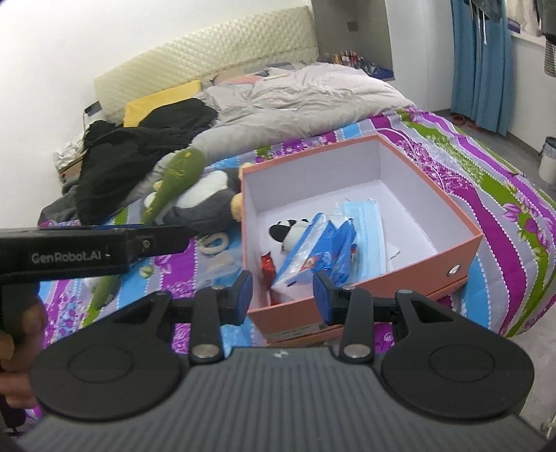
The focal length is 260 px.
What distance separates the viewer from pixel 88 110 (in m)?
1.610

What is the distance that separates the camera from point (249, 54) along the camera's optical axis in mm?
1696

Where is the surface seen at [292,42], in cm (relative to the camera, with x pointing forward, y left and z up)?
(170.3, -8.1, 134.1)

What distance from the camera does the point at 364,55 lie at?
181.6 cm

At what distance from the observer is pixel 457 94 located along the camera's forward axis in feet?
5.856

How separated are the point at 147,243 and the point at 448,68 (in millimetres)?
2534

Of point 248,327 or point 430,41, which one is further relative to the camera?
point 430,41

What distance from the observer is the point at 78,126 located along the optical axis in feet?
5.251

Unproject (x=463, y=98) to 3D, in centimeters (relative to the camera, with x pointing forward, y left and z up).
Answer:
(174.7, -164.0, 105.2)

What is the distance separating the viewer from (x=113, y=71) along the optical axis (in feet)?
4.871

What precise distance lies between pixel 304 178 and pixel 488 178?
469 millimetres

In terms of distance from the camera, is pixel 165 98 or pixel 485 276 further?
pixel 165 98

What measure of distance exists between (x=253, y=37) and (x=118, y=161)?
1.540m

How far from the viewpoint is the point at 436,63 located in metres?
1.616

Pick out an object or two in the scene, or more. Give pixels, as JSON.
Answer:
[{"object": "box", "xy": [465, 240]}]

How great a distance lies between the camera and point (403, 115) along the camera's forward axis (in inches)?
31.64

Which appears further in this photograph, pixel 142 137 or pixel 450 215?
pixel 142 137

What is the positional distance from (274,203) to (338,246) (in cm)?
25.8
